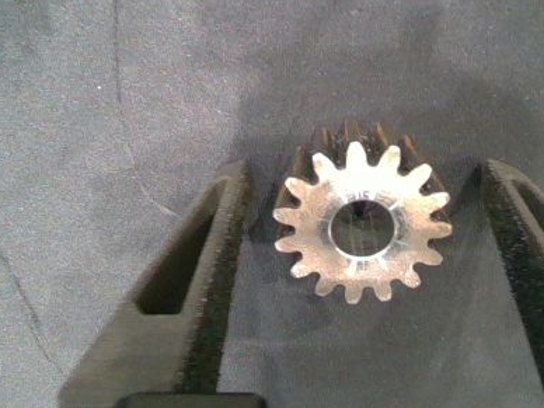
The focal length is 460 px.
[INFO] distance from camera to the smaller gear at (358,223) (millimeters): 107
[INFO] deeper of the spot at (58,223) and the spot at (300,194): spot at (58,223)
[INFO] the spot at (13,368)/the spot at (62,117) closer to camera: spot at (62,117)
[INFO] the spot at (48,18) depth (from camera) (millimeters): 119
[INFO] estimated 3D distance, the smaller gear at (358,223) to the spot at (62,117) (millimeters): 84
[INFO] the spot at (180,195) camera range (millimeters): 134
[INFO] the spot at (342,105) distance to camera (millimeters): 117
